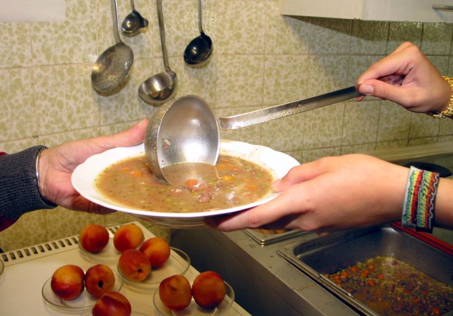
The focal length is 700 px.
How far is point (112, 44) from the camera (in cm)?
110.1
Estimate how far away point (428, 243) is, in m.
1.06
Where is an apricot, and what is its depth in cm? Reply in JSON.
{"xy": [175, 292], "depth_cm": 87.1}
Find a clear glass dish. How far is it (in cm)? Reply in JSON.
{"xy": [162, 272], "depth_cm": 97.0}
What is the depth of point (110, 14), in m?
1.09
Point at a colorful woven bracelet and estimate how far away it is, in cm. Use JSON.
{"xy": [420, 200], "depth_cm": 75.4}
